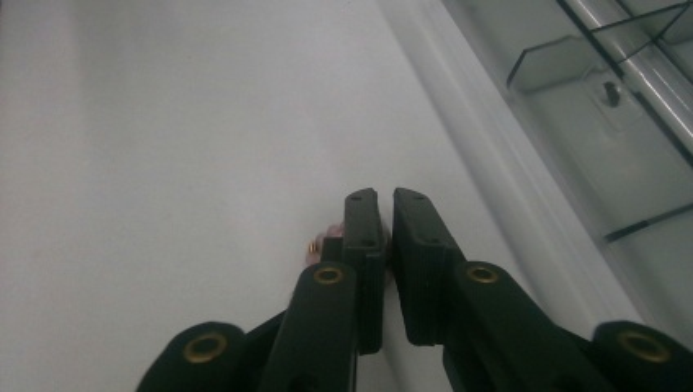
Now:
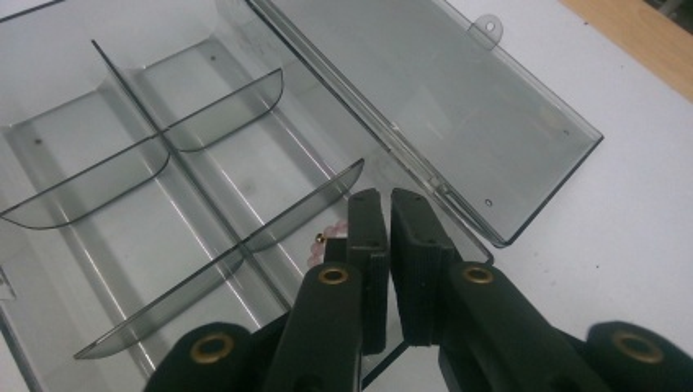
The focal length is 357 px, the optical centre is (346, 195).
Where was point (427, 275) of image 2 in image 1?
on the gripper
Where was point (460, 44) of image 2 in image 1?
out of view
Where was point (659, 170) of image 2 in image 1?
out of view
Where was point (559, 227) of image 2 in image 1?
out of view
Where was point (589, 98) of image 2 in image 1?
out of view
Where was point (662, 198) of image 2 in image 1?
out of view
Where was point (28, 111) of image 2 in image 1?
out of view
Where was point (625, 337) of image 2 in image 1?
on the gripper
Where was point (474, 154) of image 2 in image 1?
out of view
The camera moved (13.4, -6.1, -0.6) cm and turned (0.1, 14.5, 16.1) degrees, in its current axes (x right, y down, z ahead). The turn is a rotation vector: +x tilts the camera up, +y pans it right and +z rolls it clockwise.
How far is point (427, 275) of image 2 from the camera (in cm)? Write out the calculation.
Match in image 1: it moves with the camera, so can't triangulate
Depth ~ 7.1 cm
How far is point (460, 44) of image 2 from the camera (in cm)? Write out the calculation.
Match in image 1: out of view, so can't triangulate
Depth ~ 21.6 cm
